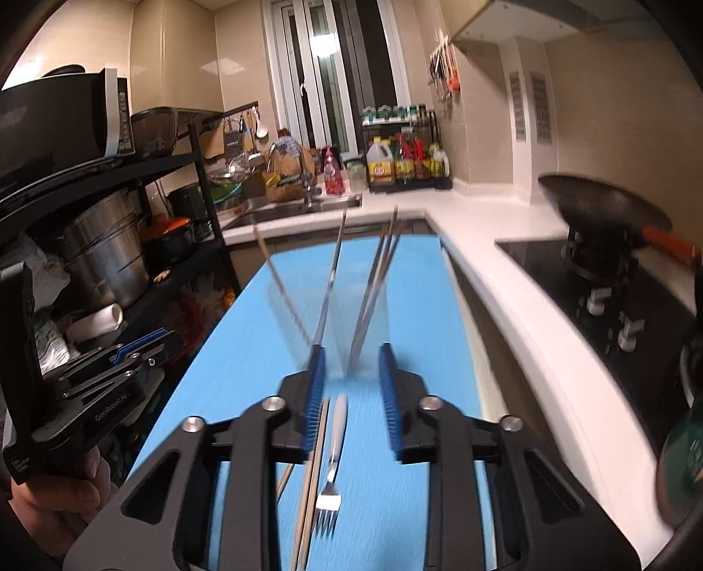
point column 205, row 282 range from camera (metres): 1.08
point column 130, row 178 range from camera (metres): 0.49
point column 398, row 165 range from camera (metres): 1.23
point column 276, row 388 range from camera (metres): 0.38
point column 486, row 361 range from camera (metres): 0.38
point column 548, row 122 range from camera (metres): 0.68
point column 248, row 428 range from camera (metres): 0.06
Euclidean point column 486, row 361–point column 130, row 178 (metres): 0.90
